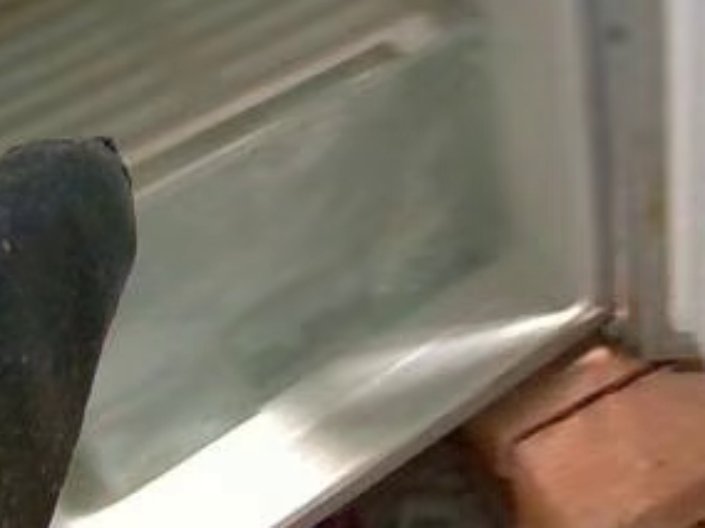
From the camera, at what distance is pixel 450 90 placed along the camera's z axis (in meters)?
0.70

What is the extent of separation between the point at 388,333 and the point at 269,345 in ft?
0.33

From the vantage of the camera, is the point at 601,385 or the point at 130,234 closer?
the point at 130,234

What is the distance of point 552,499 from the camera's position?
0.74 metres

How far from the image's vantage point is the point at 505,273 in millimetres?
805

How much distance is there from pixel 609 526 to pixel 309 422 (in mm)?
222

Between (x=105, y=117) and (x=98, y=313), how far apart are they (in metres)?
0.55

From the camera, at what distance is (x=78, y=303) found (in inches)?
3.59

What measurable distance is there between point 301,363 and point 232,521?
0.12 meters

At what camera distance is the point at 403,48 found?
2.114ft

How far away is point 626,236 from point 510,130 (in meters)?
0.11

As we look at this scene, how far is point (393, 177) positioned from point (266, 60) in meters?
0.14

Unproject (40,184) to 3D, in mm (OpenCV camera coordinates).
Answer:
(-26, -7, 83)

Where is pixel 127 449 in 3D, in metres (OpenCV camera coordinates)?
(-0.152, 0.125, 0.711)

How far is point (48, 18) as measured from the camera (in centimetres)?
73.1

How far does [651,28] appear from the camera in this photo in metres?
0.55

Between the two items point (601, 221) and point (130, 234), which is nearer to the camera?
point (130, 234)

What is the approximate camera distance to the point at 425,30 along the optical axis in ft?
2.12

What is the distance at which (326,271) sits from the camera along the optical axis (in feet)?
2.40

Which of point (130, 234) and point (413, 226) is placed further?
point (413, 226)

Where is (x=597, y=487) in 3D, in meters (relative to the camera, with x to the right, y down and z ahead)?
(0.175, 0.157, 0.732)
